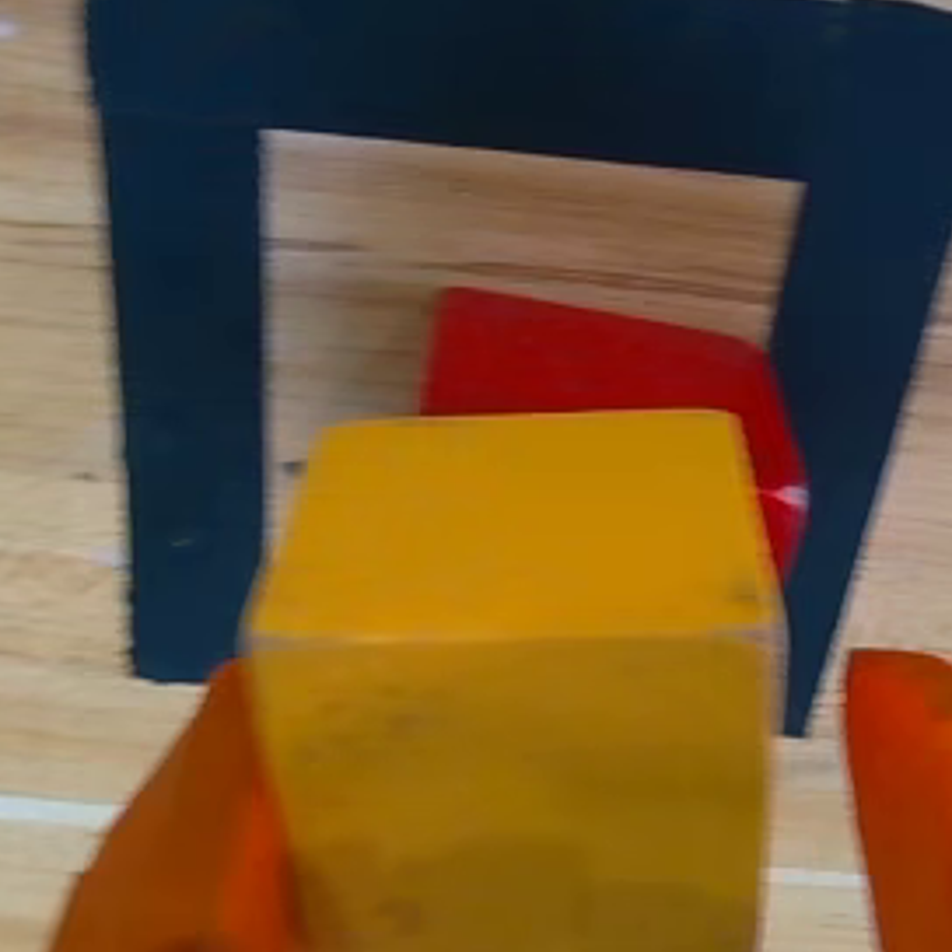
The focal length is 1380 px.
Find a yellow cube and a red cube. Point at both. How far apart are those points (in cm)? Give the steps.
Yellow cube: pixel (512, 631), depth ≈ 10.3 cm
Red cube: pixel (505, 351), depth ≈ 15.9 cm
Offset in the image plane ≈ 3.2 cm
Depth offset = 15.9 - 10.3 = 5.6 cm
Total distance = sqrt(offset in the image plane^2 + depth offset^2) = sqrt(3.2^2 + 5.6^2) = 6.4 cm
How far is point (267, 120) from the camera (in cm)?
15.7
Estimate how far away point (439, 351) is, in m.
0.158
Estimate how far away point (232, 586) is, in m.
0.195
